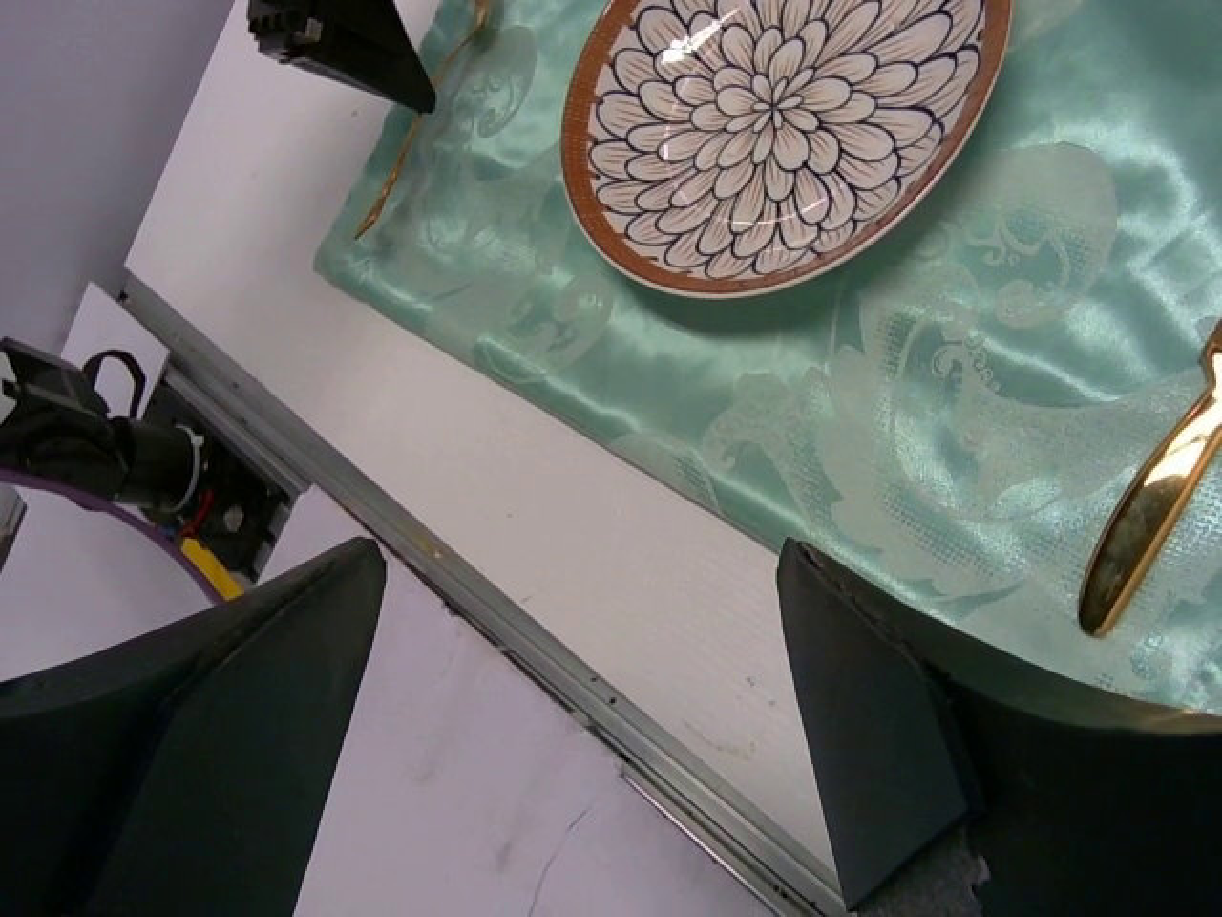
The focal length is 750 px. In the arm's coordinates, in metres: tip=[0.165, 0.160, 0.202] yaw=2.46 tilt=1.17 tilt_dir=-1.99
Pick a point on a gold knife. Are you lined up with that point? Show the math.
Gold knife: pixel (1156, 497)
Where the gripper would land if lowered straight down: (840, 593)
Offset right in the image ~ 0.111 m
Offset up in the image ~ 0.030 m
Image right, in the arm's axes = (cos(yaw), sin(yaw)) = (cos(2.46), sin(2.46)) = (-0.777, 0.630)
Image up, in the arm's axes = (-sin(yaw), cos(yaw)) = (-0.630, -0.777)
Move = offset right * image right + offset up * image up = 0.111 * (-0.777, 0.630) + 0.030 * (-0.630, -0.777) = (-0.105, 0.047) m
Goal = tip + move = (0.165, 0.160) + (-0.105, 0.047) = (0.060, 0.207) m
Length of the move = sqrt((-0.105)**2 + 0.047**2) = 0.115 m
Lined up (within 0.02 m)? 0.115 >= 0.02, so no
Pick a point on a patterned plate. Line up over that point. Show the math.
Patterned plate: pixel (753, 138)
Where the gripper would land if lowered straight down: (840, 593)
Offset right in the image ~ -0.026 m
Offset up in the image ~ 0.213 m
Image right, in the arm's axes = (cos(yaw), sin(yaw)) = (cos(2.46), sin(2.46)) = (-0.777, 0.630)
Image up, in the arm's axes = (-sin(yaw), cos(yaw)) = (-0.630, -0.777)
Move = offset right * image right + offset up * image up = -0.026 * (-0.777, 0.630) + 0.213 * (-0.630, -0.777) = (-0.114, -0.182) m
Goal = tip + move = (0.165, 0.160) + (-0.114, -0.182) = (0.051, -0.022) m
Length of the move = sqrt((-0.114)**2 + (-0.182)**2) = 0.215 m
Already lined up (within 0.02 m)? 0.215 >= 0.02, so no
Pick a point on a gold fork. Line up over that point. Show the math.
Gold fork: pixel (363, 228)
Where the gripper would land if lowered straight down: (840, 593)
Offset right in the image ~ -0.307 m
Offset up in the image ~ 0.251 m
Image right, in the arm's axes = (cos(yaw), sin(yaw)) = (cos(2.46), sin(2.46)) = (-0.777, 0.630)
Image up, in the arm's axes = (-sin(yaw), cos(yaw)) = (-0.630, -0.777)
Move = offset right * image right + offset up * image up = -0.307 * (-0.777, 0.630) + 0.251 * (-0.630, -0.777) = (0.080, -0.388) m
Goal = tip + move = (0.165, 0.160) + (0.080, -0.388) = (0.245, -0.228) m
Length of the move = sqrt(0.080**2 + (-0.388)**2) = 0.396 m
Already lined up (within 0.02 m)? 0.396 >= 0.02, so no
